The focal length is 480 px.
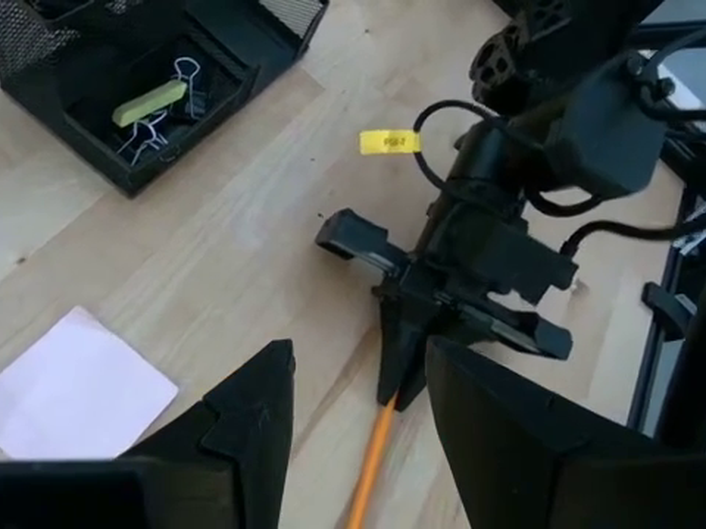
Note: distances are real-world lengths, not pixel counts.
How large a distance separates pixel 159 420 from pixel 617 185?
268 millimetres

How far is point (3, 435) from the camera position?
21.8cm

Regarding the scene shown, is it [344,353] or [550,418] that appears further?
[344,353]

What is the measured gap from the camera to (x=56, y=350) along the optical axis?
0.793ft

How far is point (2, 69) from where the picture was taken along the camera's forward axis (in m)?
0.256

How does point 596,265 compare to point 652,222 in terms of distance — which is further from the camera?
point 652,222

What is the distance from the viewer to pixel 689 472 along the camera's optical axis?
0.042 metres

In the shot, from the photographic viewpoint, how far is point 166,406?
0.258m

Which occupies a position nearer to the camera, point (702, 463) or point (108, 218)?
point (702, 463)

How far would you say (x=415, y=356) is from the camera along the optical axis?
0.325m

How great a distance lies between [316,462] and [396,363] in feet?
0.261

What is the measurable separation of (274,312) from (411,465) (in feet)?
0.443

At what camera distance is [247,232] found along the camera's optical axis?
32.0 cm

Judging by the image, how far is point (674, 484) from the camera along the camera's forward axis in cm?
4.4

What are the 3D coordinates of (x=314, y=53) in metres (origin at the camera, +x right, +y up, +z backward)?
(-0.034, 0.181, -0.407)

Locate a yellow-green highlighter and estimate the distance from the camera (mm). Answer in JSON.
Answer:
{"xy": [152, 102], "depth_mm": 287}

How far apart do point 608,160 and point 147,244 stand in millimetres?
258

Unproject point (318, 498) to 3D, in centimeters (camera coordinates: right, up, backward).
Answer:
(-2.1, -14.0, -28.1)
